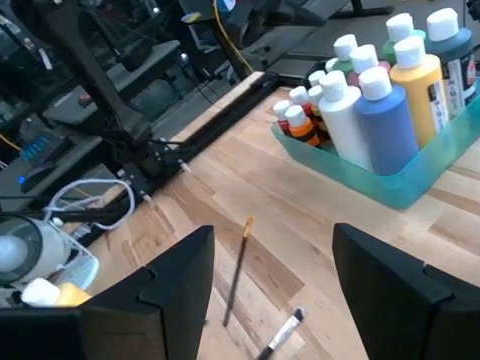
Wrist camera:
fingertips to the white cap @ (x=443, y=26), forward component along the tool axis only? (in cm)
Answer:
The white cap @ (x=443, y=26) is 27.2 cm ahead.
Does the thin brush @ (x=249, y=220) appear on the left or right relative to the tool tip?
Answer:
Left.
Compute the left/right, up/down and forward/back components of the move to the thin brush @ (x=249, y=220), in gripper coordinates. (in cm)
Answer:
The hand-frame displacement from the fingertips to the thin brush @ (x=249, y=220) is 1.1 cm left, 18.2 cm down and 35.7 cm forward.
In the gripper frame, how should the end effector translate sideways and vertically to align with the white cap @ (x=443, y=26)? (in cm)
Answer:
In the gripper frame, pointing the fingers straight at the white cap @ (x=443, y=26) calls for a shift of 19.0 cm right and 8.8 cm up.
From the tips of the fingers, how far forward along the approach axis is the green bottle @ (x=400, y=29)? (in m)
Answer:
0.316 m in the pointing direction.
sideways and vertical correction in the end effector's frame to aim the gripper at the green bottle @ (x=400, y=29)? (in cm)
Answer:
Move the gripper 16.5 cm right and 8.8 cm up.
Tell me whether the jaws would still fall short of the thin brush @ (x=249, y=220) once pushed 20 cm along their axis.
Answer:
yes
